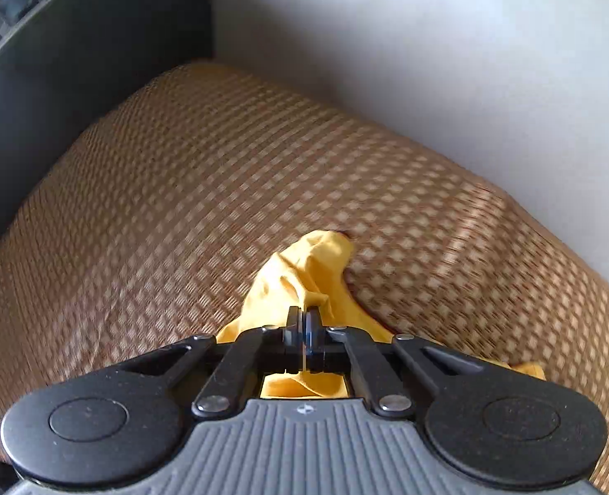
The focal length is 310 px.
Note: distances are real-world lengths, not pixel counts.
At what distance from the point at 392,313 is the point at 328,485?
0.166 metres

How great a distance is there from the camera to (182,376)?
0.066 meters

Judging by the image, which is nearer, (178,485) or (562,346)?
(178,485)

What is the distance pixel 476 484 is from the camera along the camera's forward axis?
33 millimetres

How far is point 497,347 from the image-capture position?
0.564 ft

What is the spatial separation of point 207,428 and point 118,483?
0.021 metres

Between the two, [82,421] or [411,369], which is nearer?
[82,421]

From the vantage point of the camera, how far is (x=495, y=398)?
52 millimetres

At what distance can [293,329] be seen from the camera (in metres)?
0.107

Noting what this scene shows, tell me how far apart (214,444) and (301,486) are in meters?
0.018

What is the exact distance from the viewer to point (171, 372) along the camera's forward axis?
0.066 metres

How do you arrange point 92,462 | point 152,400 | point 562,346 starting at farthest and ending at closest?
point 562,346
point 152,400
point 92,462

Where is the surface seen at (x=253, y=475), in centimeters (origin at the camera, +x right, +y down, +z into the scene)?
(-0.8, 3.7, 3.9)

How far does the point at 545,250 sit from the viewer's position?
19.3 centimetres

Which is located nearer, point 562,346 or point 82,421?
point 82,421

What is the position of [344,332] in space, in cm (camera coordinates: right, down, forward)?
(1.3, 2.8, 9.9)

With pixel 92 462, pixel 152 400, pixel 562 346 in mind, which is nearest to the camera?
pixel 92 462

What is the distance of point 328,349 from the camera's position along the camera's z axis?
0.096 metres

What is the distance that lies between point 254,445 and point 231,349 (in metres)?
0.039

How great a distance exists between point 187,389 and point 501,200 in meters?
0.255

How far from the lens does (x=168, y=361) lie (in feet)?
0.246

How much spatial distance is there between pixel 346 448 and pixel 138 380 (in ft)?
0.159

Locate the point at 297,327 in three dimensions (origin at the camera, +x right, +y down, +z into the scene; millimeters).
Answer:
(-2, 29, 109)
